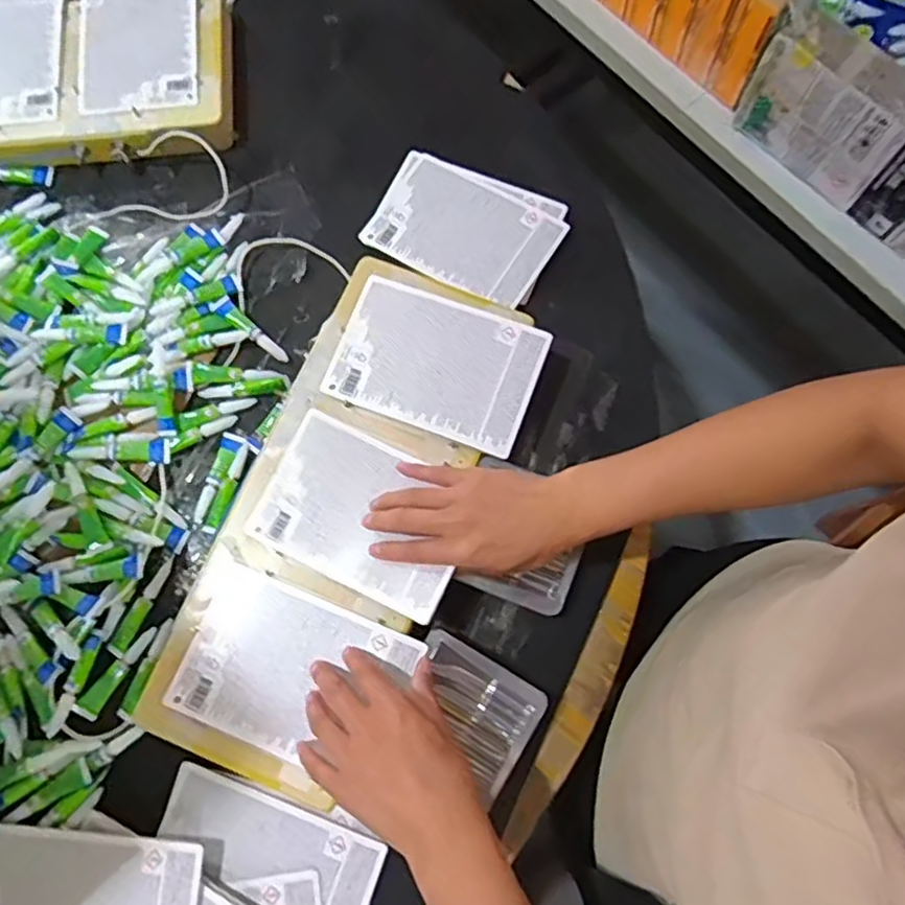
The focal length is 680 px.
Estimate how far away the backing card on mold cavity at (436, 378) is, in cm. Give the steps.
Edge pixels: (344, 329), (531, 396)
Physical size ≈ 16.9 cm
Size in the image = √((531 − 344)² + (396 − 329)²) = 199 px
Depth = focal length × physical size / size in the image = 680 × 16.9 / 199 = 57.7 cm
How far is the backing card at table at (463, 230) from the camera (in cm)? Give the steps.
Edge pixels: (382, 198), (548, 262)
Physical size ≈ 17.1 cm
Size in the image = √((548 − 382)² + (262 − 198)²) = 178 px
Depth = focal length × physical size / size in the image = 680 × 17.1 / 178 = 65.3 cm
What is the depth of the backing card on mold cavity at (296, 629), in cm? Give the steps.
Edge pixels: (219, 581), (415, 670)
Physical size ≈ 16.3 cm
Size in the image = √((415 − 219)² + (670 − 581)²) = 215 px
Depth = focal length × physical size / size in the image = 680 × 16.3 / 215 = 51.6 cm
